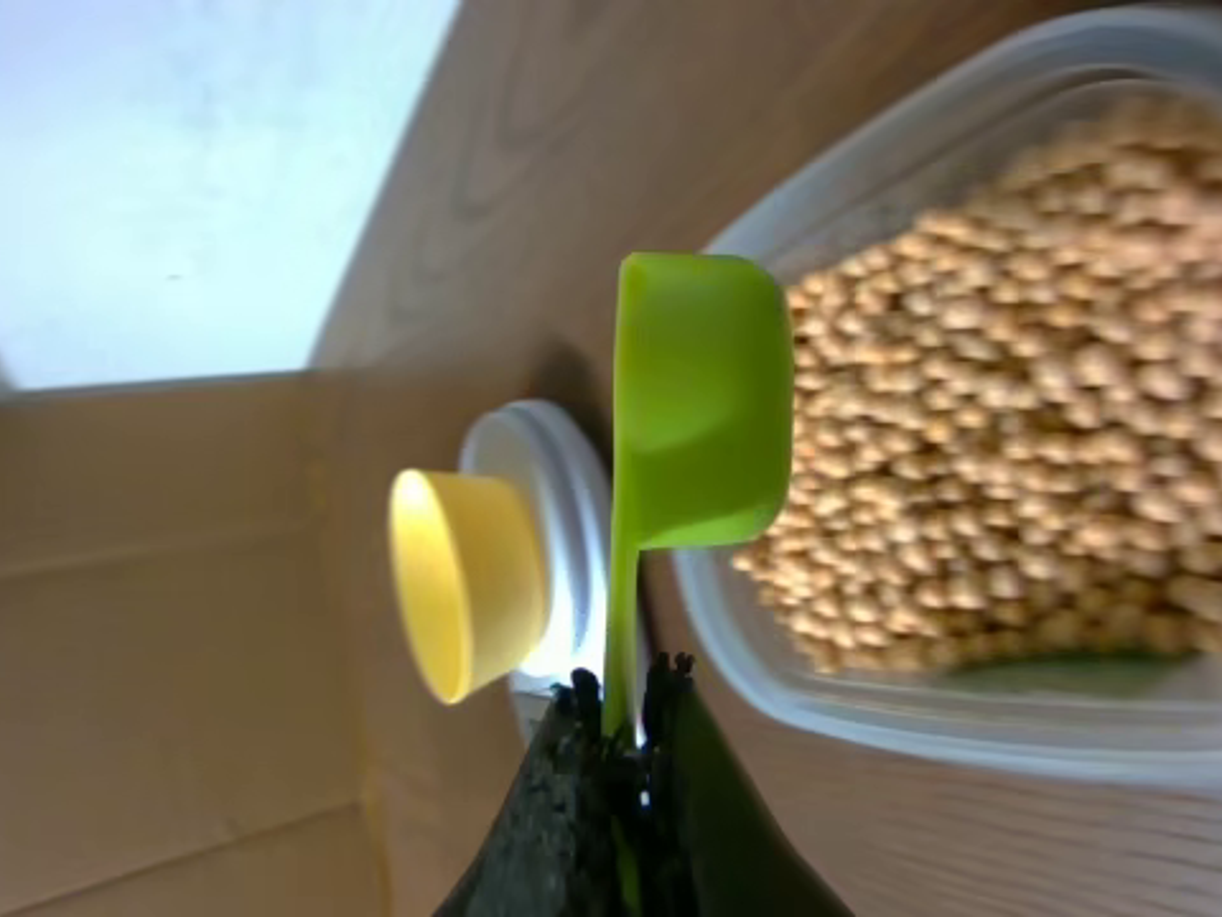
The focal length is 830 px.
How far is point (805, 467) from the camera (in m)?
0.202
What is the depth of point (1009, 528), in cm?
16.2
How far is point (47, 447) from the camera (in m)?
1.009
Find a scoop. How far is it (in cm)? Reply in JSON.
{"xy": [703, 329], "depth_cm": 10.8}
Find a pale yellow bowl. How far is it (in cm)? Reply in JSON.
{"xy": [467, 559], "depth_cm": 36.9}
